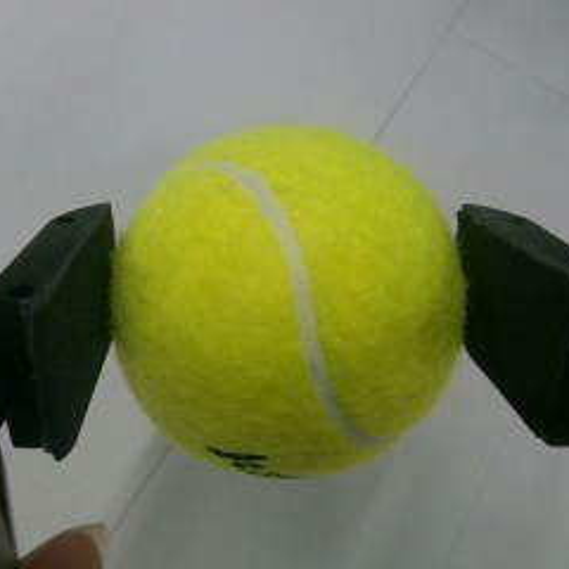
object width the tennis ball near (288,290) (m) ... 0.05
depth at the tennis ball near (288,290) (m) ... 0.06
